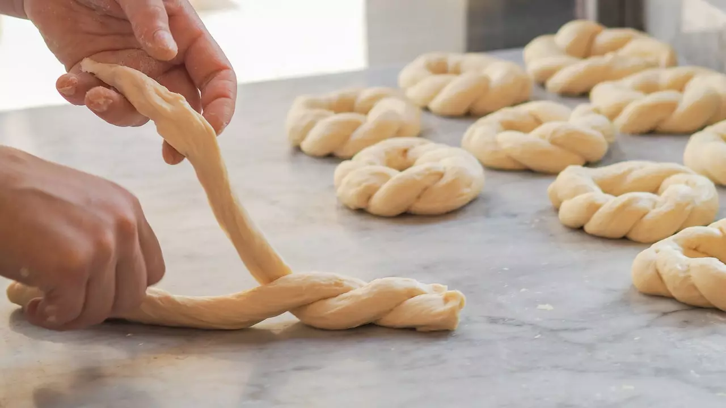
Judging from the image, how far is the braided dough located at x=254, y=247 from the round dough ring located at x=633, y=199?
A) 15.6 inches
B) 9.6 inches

B

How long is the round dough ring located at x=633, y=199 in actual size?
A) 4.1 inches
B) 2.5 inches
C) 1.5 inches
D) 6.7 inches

A

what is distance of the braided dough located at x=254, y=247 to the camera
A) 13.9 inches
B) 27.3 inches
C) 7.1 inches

B

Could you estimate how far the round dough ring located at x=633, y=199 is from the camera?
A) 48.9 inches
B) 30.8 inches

B

